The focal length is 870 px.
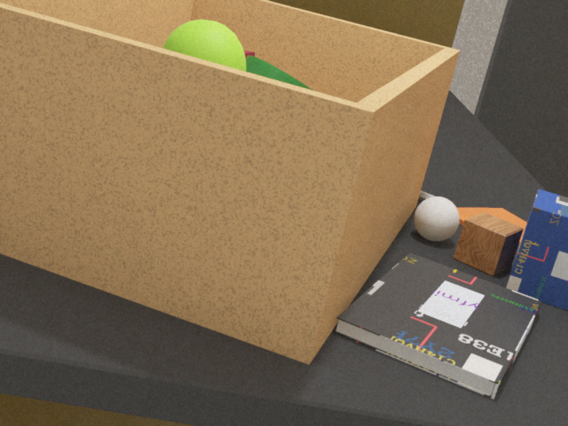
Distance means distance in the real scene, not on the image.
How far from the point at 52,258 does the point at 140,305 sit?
0.239 ft

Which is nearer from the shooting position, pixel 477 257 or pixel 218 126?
pixel 218 126

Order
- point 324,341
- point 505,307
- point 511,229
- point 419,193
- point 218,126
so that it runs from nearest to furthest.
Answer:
point 218,126
point 324,341
point 505,307
point 511,229
point 419,193

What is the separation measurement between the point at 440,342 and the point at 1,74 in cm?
34.9

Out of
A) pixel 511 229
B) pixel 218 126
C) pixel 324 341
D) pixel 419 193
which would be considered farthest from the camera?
pixel 419 193

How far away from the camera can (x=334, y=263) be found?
0.54m

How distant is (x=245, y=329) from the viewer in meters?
0.57

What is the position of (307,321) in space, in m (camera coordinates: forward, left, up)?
(0.551, -0.015, -0.069)

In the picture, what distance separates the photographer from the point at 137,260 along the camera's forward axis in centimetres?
57.9

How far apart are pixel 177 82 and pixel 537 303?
35.8 centimetres

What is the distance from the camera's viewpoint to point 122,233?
577 millimetres

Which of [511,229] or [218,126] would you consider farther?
[511,229]

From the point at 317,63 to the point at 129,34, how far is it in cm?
20.2

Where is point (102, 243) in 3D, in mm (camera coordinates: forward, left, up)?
(584, 122, -21)

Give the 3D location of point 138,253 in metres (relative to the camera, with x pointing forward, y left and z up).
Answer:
(0.577, 0.097, -0.027)

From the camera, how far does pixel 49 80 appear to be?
0.56 m

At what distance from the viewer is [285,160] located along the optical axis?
1.730 ft

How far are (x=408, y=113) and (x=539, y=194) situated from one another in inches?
7.33

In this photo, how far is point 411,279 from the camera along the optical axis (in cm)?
69.9

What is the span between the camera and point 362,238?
2.018 ft

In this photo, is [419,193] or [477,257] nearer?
[477,257]

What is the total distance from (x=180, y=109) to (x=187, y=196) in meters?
0.06

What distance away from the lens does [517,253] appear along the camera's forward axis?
74.0 centimetres
